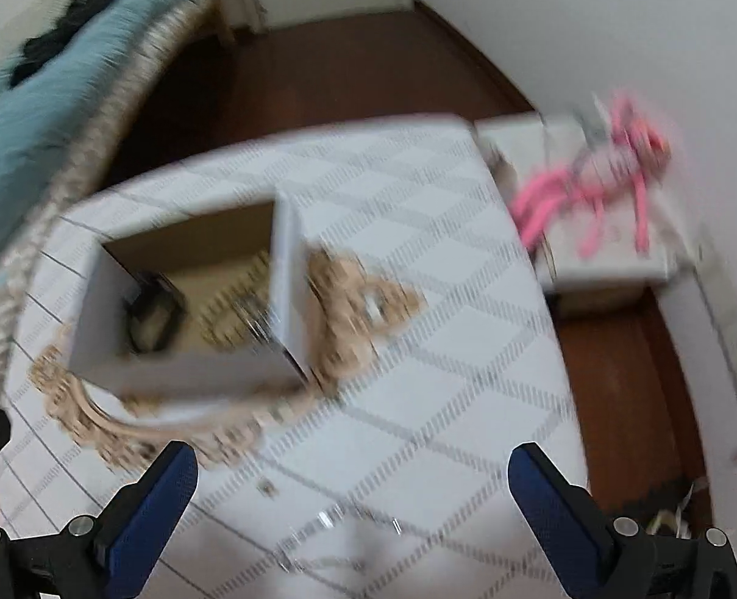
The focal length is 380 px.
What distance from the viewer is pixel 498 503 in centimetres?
20.7

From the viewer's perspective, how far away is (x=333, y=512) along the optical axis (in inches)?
8.36

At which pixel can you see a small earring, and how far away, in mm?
(266, 488), 222 mm

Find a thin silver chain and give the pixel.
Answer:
[325, 520]

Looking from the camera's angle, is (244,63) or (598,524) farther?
(244,63)

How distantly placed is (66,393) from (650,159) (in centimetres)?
90.0

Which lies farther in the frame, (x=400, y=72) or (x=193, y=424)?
(x=400, y=72)

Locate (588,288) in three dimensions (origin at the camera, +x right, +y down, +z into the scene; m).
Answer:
(0.397, -0.028, 0.598)

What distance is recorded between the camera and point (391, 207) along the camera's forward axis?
1.084 ft

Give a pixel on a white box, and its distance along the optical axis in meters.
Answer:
(599,264), 0.565 meters

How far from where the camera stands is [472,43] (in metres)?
1.253

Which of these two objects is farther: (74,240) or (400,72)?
(400,72)

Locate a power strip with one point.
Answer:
(732, 338)

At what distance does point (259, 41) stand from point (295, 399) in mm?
2061

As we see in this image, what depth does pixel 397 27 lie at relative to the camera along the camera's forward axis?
154.6 cm

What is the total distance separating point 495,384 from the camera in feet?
0.808

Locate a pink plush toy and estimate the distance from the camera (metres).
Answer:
(599, 180), 0.600 metres

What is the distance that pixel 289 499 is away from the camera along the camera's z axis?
8.57 inches

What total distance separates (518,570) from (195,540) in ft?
0.730

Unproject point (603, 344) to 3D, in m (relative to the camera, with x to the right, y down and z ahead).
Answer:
(0.509, 0.083, 0.695)

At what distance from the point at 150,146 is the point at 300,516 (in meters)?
1.452

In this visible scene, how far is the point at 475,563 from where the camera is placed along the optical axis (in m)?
0.188
